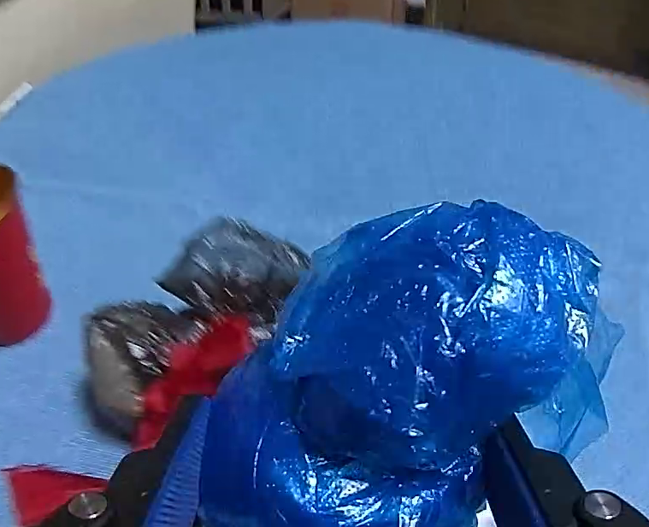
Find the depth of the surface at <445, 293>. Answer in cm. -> That's 9.0 cm.
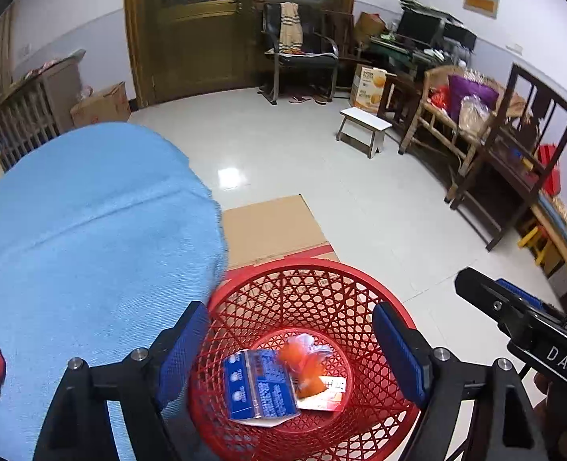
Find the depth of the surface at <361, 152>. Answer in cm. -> That's 152.3 cm.
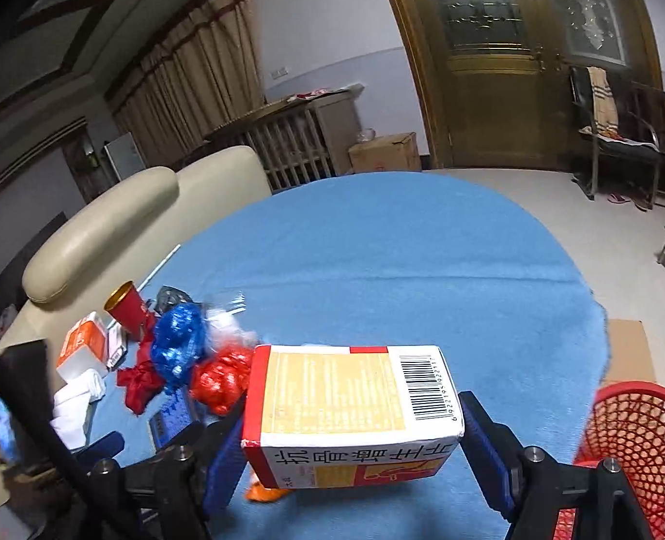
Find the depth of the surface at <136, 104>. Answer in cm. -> That's 309.1 cm.
